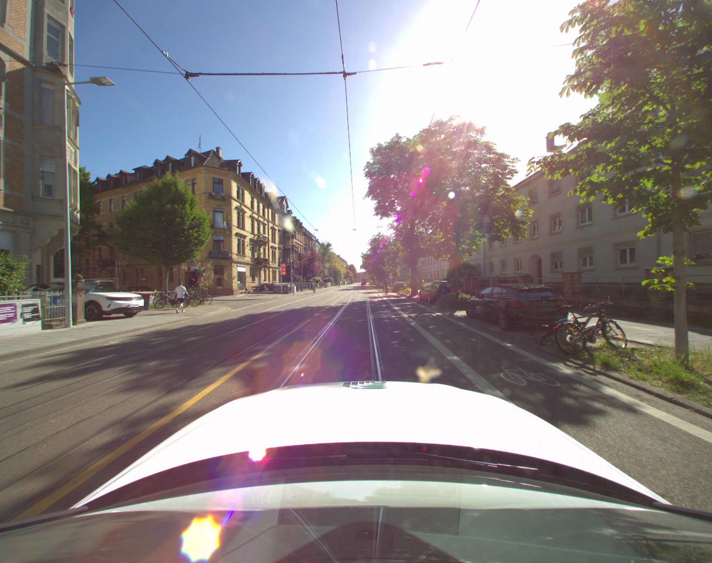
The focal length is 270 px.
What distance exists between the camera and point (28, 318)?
8.37m

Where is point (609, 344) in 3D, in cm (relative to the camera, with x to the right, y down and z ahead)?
(550, 141, 590)

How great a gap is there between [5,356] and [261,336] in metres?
5.52

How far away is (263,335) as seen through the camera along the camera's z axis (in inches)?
305

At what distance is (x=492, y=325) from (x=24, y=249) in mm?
21701

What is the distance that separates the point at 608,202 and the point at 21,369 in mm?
12236

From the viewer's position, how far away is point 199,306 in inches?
740

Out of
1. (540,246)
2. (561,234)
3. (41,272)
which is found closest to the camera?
(41,272)

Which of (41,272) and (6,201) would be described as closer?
(6,201)

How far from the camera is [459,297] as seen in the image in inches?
579

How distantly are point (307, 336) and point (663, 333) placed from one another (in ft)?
29.5

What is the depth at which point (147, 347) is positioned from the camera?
675cm

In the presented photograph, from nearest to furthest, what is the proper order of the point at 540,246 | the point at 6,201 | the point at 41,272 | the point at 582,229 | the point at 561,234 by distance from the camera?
the point at 6,201 → the point at 41,272 → the point at 582,229 → the point at 561,234 → the point at 540,246

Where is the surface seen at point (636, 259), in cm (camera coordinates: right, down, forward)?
(1524, -109, 1476)

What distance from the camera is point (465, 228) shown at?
13869 millimetres

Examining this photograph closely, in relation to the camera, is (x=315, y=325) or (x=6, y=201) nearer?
(x=315, y=325)

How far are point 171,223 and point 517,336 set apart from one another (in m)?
20.5

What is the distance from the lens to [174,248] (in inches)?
695

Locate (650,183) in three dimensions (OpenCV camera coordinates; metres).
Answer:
(5.06, -1.67, 4.67)

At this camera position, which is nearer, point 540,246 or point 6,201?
point 6,201

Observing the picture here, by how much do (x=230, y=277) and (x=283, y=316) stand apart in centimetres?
2509

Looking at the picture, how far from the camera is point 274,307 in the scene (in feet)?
55.3

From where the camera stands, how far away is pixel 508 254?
92.3 feet
